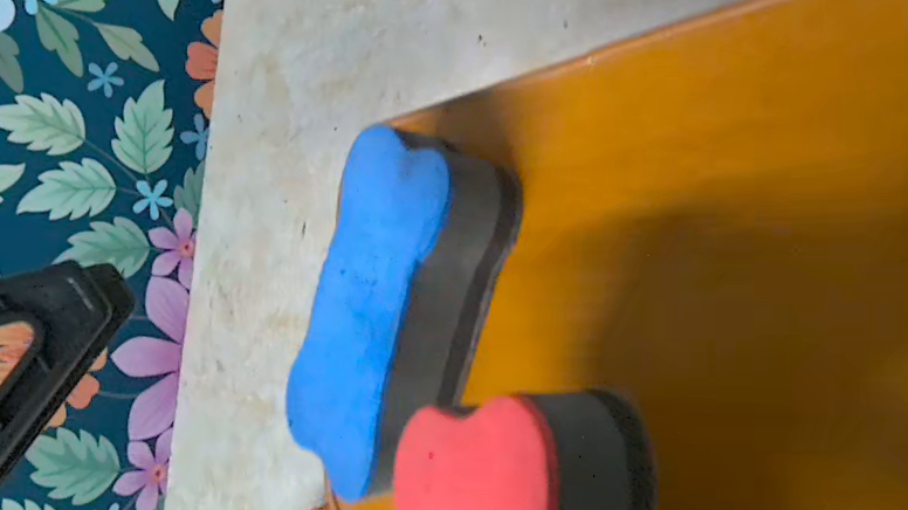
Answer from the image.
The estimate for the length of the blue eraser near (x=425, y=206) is 7.5 centimeters.
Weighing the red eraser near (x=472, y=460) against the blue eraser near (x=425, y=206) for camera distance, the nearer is the red eraser.
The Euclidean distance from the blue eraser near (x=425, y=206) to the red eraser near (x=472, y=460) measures 6.6 centimeters.
